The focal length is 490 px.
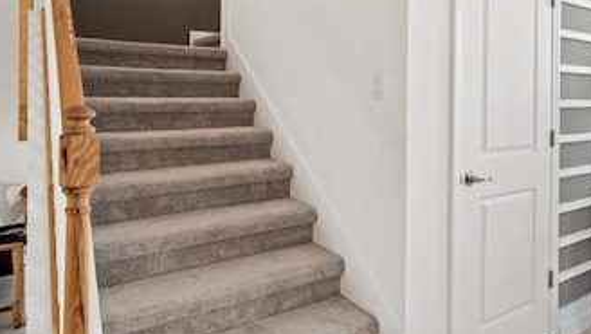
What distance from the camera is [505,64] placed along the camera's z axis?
7.06 ft

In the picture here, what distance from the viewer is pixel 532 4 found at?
221cm

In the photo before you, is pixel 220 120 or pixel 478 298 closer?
pixel 478 298

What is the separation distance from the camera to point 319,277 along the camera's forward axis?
227 centimetres

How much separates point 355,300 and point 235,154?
1.08 meters

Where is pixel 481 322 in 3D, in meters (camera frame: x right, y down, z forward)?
(0.86, 0.70, 2.22)

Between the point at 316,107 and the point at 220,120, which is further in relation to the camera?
the point at 220,120

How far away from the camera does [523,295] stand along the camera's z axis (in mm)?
2373

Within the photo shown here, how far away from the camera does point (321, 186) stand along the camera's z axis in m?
2.47

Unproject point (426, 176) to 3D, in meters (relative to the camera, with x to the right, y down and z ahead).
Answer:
(0.54, 0.03, 1.95)

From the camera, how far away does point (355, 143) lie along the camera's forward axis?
2.19 metres

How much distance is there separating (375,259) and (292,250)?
48 cm

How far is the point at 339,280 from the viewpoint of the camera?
92.4 inches

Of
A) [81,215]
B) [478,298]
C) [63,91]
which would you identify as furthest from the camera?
[478,298]

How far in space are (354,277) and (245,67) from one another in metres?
1.65

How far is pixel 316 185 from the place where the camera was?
8.25ft

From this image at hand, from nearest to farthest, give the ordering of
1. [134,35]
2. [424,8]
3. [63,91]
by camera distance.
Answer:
[63,91] < [424,8] < [134,35]

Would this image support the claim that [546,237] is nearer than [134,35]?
Yes

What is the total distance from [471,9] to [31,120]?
86.8 inches

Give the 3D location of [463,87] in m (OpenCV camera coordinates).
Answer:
(0.74, -0.35, 2.02)

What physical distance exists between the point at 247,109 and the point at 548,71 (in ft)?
5.81

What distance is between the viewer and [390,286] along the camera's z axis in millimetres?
2047

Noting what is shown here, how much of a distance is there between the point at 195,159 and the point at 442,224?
1385mm
